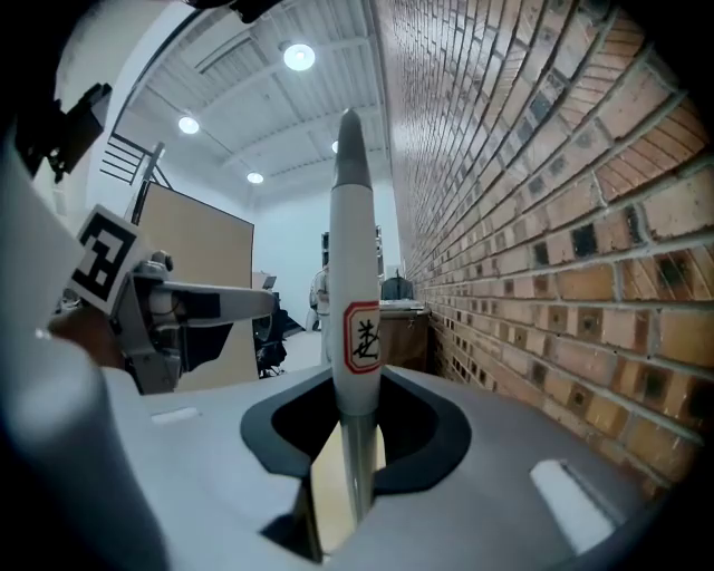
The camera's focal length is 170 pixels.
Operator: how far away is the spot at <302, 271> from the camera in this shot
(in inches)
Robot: 209.9 in
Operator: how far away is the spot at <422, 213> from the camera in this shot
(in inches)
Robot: 50.6 in
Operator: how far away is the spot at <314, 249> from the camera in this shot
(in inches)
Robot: 208.8 in
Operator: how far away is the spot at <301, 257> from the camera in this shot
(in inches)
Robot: 211.0 in
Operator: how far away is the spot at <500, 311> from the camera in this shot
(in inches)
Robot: 14.9 in
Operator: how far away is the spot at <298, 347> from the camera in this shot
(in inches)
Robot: 143.6 in
